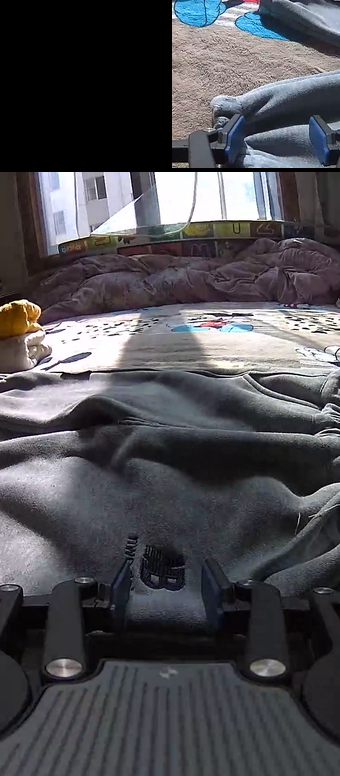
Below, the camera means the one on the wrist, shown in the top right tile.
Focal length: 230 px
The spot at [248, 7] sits 0.344 meters from the camera.
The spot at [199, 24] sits 0.285 meters from the camera.
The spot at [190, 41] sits 0.257 meters from the camera.
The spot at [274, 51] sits 0.263 meters from the camera.
